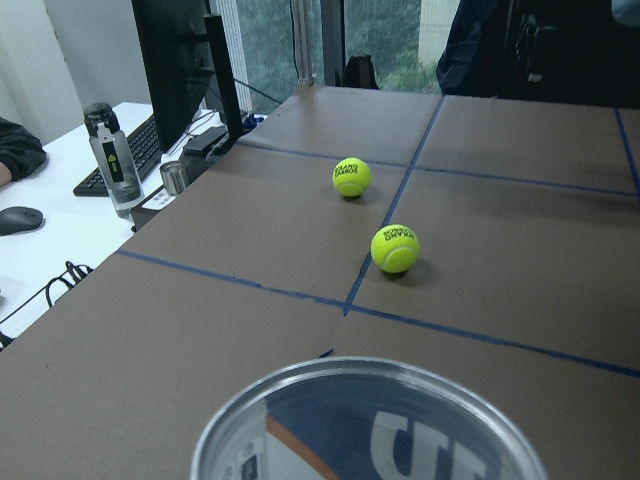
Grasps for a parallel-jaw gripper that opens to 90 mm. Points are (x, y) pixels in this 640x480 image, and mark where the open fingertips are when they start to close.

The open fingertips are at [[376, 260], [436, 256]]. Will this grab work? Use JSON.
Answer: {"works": false, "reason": "slips"}

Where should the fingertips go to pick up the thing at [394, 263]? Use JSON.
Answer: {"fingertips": [[365, 249], [423, 247]]}

